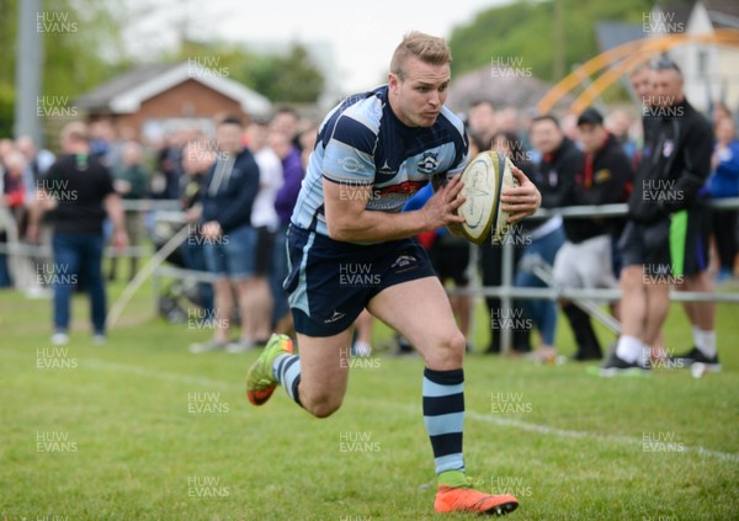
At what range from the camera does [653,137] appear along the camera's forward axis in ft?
31.1

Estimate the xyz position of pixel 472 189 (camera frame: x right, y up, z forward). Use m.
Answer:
(0.52, 0.36, 5.66)

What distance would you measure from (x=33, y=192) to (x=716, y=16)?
4414 cm

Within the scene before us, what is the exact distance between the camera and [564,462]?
6.39 m

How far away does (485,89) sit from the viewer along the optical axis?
169ft

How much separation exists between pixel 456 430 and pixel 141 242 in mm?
18279

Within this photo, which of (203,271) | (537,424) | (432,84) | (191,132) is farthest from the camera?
(191,132)

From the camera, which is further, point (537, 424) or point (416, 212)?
point (537, 424)

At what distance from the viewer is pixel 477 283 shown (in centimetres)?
1278

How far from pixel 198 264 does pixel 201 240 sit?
1188mm

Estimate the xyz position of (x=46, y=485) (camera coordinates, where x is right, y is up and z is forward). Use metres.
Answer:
(-1.79, -1.25, 6.22)

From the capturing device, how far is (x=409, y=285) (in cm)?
575

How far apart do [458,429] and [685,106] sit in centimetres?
476

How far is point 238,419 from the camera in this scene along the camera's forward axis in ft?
27.0

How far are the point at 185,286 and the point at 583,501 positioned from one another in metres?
11.4

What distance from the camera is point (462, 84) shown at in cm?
5375

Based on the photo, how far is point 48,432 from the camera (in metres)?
7.72

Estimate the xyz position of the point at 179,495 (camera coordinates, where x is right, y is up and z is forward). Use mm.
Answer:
(-1010, -1248, 5953)

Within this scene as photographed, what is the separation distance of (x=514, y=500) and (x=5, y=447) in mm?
3587

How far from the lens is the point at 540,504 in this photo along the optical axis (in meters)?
5.46

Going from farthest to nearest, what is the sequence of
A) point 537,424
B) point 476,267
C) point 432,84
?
point 476,267 > point 537,424 > point 432,84

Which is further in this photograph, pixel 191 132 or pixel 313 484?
pixel 191 132
